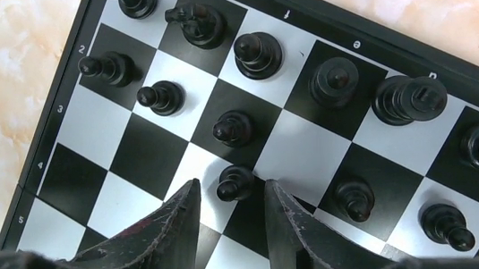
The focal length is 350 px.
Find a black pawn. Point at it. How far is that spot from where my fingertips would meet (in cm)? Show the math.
Where the fingertips would meet: at (232, 187), depth ≈ 14.9 cm
Black pawn: at (443, 223), depth ≈ 13.0 cm
Ahead = object depth - fingertip depth = 13.0 - 14.9 = -1.9 cm
Right of the fingertips ≈ 7.9 cm
Down from the fingertips ≈ 1.1 cm
Total distance = √(ahead² + right² + down²) = √((-1.9)² + 7.9² + 1.1²) = 8.2 cm
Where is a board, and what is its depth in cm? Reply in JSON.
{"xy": [107, 159], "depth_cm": 17.0}
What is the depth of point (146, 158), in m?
0.165
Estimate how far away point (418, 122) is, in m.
0.138
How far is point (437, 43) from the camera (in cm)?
15.0
